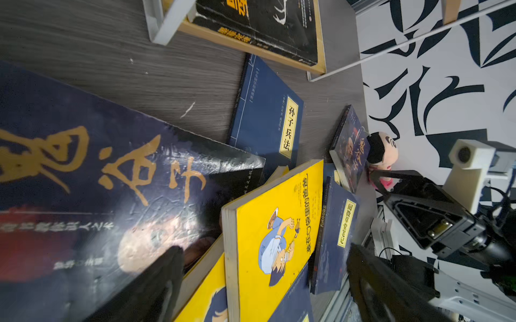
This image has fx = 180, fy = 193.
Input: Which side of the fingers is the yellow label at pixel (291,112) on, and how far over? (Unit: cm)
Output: 4.7 cm to the right
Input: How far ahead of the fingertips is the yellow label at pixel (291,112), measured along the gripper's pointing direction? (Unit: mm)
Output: 234 mm
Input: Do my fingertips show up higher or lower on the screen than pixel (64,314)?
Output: higher
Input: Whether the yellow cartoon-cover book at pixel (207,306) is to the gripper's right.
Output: no
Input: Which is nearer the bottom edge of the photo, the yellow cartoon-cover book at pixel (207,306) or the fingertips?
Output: the yellow cartoon-cover book at pixel (207,306)
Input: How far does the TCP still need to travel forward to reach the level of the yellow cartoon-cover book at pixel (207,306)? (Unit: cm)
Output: 1.7 cm
